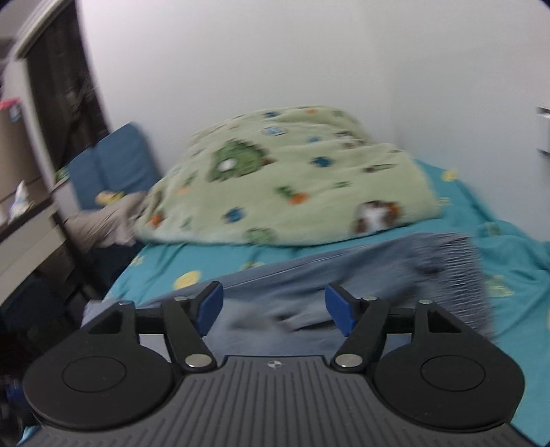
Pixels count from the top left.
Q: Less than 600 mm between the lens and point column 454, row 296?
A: Yes.
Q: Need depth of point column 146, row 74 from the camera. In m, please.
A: 1.02 m.
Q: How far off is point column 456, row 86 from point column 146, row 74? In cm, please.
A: 131 cm.
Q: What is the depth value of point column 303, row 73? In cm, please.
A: 100 cm.
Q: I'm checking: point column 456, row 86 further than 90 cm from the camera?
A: No.
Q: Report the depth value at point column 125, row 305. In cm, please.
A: 8 cm.
